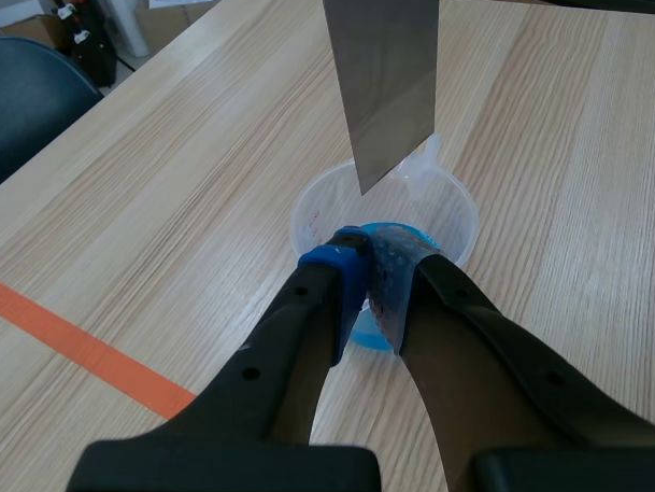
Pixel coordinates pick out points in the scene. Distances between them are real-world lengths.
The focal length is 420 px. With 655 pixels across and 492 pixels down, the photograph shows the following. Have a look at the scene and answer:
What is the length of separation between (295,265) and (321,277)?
21.5 centimetres

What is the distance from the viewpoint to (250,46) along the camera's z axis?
52.1 centimetres

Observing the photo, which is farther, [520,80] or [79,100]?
[79,100]

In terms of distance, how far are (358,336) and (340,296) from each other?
0.452 ft

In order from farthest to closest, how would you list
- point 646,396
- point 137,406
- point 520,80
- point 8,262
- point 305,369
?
point 520,80 → point 8,262 → point 137,406 → point 646,396 → point 305,369

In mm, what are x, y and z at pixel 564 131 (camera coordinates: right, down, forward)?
(203, -98, 361)

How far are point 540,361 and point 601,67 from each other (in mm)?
452

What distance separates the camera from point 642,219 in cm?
29.9

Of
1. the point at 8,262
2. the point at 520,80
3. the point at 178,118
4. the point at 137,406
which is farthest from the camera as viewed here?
the point at 178,118

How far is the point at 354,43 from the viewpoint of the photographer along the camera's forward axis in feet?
0.39

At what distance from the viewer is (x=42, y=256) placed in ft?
1.16

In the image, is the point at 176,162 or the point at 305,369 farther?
the point at 176,162

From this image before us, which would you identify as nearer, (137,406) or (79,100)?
(137,406)

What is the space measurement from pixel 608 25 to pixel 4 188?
2.111ft

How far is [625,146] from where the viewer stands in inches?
13.47

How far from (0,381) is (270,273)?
0.650 feet

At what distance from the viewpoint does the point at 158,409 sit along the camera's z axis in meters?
0.26

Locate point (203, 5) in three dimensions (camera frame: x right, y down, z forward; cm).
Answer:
(-54.6, -106.0, 186.3)

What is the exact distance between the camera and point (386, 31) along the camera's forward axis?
12.9 centimetres

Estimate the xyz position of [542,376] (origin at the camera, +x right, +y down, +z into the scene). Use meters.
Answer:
(0.035, 0.021, 0.067)

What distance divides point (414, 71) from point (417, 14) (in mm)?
20

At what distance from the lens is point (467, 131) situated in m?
0.38

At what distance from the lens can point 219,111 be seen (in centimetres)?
44.6
